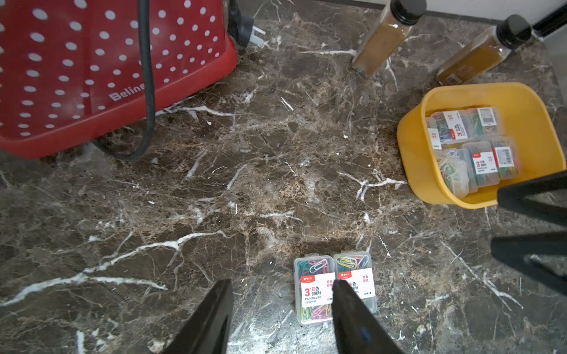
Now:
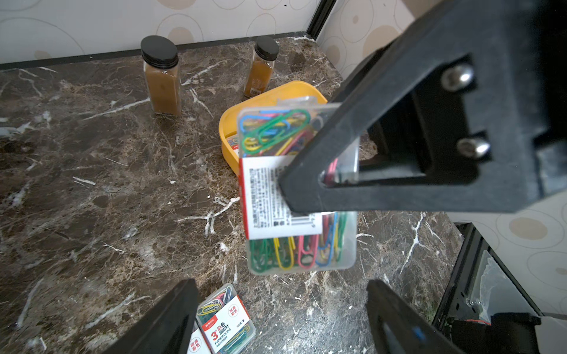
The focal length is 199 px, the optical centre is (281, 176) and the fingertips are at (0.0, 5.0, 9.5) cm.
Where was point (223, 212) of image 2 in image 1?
[376, 187]
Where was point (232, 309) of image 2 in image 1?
[365, 277]
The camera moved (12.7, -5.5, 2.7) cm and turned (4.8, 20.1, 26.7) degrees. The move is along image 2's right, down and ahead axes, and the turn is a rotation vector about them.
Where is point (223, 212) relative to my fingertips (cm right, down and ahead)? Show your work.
Match in image 1: (376, 187)
Lens distortion: small
Without the rotation = (376, 187) rotated by (-4.8, -20.1, -26.7) degrees = (301, 177)
Disparity in x = 301 - 223 = 78 px
Pixels from centre = 301 - 281 = 20 px
Depth = (focal length × move right - pixels from centre × move ahead) / disparity = (199 × 12.7 - 20 × 2.7) / 78 = (2527.3 - 54) / 78 = 2473.3 / 78 = 31.7 cm
Right of the camera ≈ -9.2 cm
Down from the camera ≈ 5.4 cm
Offset = (right, down, depth) - fingertips = (-9.2, 5.4, 31.7) - (0.0, 5.0, 9.5) = (-9.2, 0.4, 22.2) cm
If I closed now, would that point be between the fingertips? no
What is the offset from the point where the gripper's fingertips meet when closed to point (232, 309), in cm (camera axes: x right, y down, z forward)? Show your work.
Match in image 1: (365, 277)
Lens distortion: small
Without the rotation = (365, 277) rotated by (-4.8, -20.1, -26.7) degrees = (331, 255)
Disparity in x = 331 - 232 = 99 px
Pixels from centre = 331 - 281 = 50 px
Depth = (focal length × move right - pixels from centre × move ahead) / disparity = (199 × 12.7 - 50 × 2.7) / 99 = (2527.3 - 135) / 99 = 2392.3 / 99 = 24.2 cm
Right of the camera ≈ -5.9 cm
Down from the camera ≈ 15.2 cm
Offset = (right, down, depth) - fingertips = (-5.9, 15.2, 24.2) - (0.0, 5.0, 9.5) = (-5.9, 10.2, 14.7) cm
If I closed now, would that point be between the fingertips? no
